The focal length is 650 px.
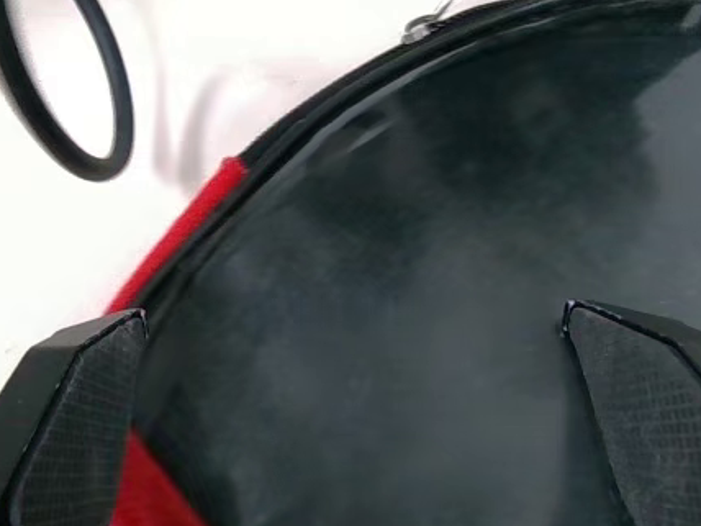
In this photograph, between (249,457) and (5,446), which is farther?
(249,457)

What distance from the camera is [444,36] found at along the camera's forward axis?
0.138 meters

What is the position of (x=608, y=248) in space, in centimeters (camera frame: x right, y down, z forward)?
(4.5, -0.3, 11.9)

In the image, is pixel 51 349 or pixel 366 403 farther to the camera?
pixel 366 403

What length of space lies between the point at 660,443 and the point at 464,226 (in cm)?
5.1

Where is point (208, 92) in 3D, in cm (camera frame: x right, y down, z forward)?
(-3.8, -4.5, 16.9)

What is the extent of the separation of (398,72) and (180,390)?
7.6 cm

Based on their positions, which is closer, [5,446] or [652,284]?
[5,446]

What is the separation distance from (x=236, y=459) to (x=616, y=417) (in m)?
0.055

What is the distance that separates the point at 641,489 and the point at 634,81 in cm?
8.2

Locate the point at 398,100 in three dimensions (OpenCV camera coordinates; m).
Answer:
(0.009, -0.031, 0.128)

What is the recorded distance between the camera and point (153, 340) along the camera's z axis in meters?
0.107

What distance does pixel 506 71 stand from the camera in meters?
0.133

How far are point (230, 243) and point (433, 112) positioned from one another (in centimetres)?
4.7

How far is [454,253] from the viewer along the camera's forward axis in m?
0.120

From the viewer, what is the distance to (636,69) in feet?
0.440

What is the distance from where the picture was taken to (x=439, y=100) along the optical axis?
0.422 ft

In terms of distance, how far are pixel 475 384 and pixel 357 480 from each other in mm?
25

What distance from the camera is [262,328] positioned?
110 millimetres

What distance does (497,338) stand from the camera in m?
0.113

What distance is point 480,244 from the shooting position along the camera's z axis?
12.0cm
